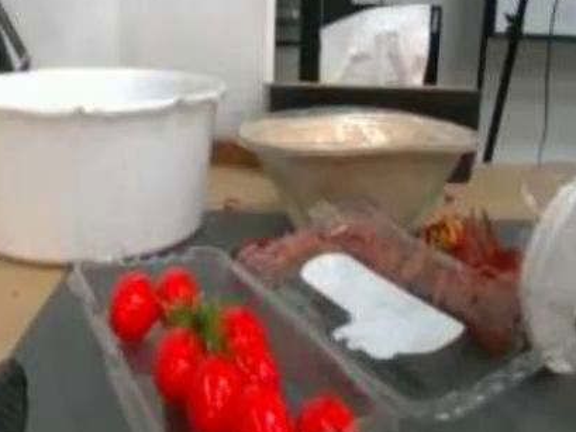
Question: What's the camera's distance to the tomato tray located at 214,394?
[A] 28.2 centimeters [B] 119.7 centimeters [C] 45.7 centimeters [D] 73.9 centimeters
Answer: A

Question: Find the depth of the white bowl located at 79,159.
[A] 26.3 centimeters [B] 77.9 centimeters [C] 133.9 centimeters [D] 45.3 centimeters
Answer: D

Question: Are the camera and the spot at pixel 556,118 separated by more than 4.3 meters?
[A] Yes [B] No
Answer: B

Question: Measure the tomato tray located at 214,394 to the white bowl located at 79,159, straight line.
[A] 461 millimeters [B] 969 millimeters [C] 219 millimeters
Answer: C

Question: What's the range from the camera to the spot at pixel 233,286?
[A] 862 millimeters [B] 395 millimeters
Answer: B

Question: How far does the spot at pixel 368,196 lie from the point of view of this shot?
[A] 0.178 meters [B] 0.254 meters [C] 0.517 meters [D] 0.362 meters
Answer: C

